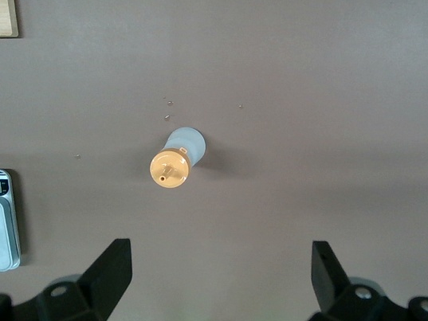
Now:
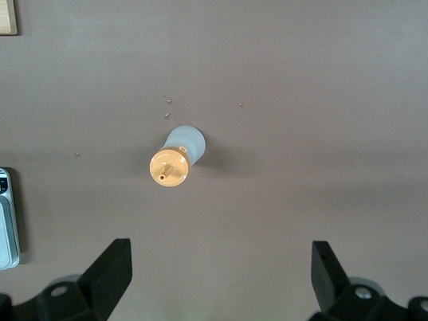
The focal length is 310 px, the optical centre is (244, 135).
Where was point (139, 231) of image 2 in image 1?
[140, 232]
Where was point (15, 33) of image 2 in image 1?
[16, 35]
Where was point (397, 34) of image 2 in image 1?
[396, 36]
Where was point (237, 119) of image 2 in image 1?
[237, 121]
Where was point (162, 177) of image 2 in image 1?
[162, 178]
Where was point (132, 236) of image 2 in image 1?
[132, 237]
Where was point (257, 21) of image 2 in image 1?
[256, 23]
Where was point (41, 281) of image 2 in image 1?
[41, 283]
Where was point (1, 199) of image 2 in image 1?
[2, 201]
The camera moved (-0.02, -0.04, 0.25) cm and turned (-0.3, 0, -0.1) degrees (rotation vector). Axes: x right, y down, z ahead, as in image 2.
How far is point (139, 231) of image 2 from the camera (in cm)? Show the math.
In image 1: (140, 232)
Lens distortion: small
Without the rotation = (140, 232) rotated by (0.3, 0, 0.1) degrees = (140, 230)
Shift in x = 140 - 139 = 1 px, too small to triangulate
Depth by eye ≈ 61.1 cm
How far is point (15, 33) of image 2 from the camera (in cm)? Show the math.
In image 1: (16, 35)
Lens distortion: small
Without the rotation = (16, 35) rotated by (0.3, 0, 0.1) degrees = (16, 33)
Shift in x = 16 - 15 = 1 px, too small to triangulate
Depth by eye ≈ 53.7 cm
